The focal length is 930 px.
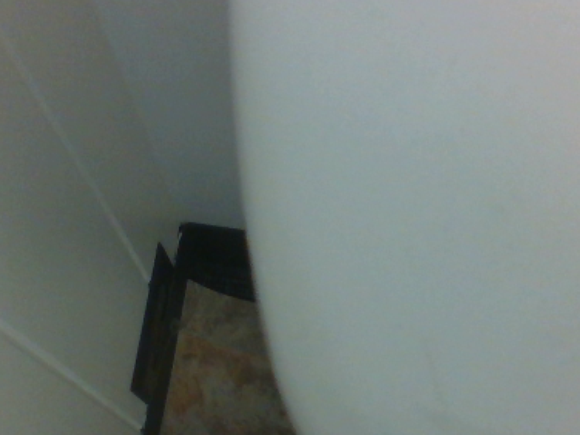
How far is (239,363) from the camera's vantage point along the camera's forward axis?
81.6cm

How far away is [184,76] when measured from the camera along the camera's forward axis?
562mm

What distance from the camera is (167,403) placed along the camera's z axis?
2.611 feet

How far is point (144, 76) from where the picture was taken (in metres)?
0.567

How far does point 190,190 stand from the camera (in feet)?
2.359
